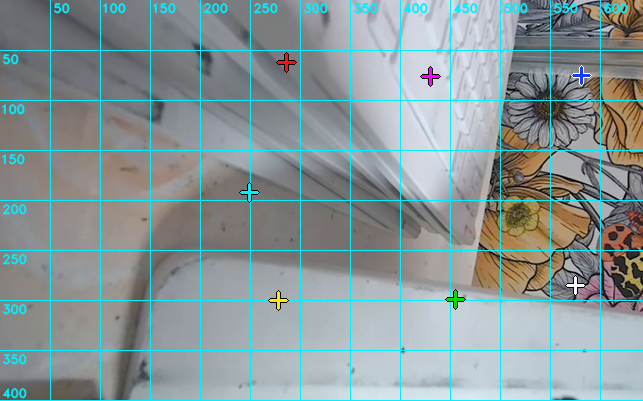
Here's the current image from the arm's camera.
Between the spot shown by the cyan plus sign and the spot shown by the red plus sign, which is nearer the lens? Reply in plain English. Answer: Going with the spot shown by the red plus sign.
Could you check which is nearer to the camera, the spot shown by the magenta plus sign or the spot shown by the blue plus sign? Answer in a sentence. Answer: That would be the spot shown by the magenta plus sign.
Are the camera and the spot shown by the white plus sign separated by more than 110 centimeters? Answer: nope
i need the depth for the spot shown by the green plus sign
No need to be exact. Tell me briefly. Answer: Maybe 13 centimeters.
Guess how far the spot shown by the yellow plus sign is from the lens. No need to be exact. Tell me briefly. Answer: 11 centimeters or so.
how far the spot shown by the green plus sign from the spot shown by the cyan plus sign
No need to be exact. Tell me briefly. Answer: 7 centimeters
